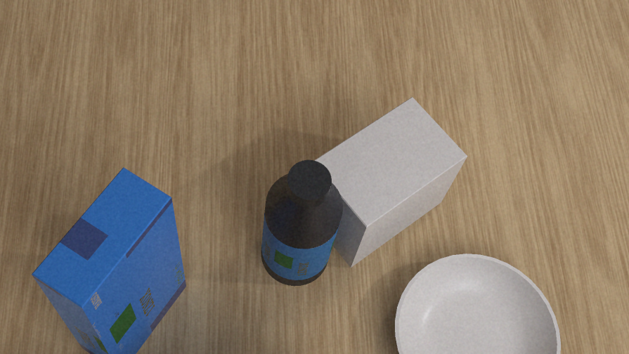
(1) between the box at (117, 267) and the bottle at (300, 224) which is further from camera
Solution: The bottle.
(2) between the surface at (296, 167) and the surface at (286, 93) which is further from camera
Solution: The surface at (286, 93).
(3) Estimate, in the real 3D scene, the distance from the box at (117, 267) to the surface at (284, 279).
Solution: Approximately 7.7 in.
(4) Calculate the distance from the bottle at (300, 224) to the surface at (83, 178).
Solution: Approximately 8.8 in.
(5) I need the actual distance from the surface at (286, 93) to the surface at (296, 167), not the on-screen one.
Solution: Approximately 8.0 in.
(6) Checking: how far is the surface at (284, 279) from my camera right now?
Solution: Approximately 24.7 in.
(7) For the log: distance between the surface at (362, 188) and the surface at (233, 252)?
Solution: Approximately 5.1 in.
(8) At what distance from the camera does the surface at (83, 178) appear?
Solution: Approximately 26.0 in.
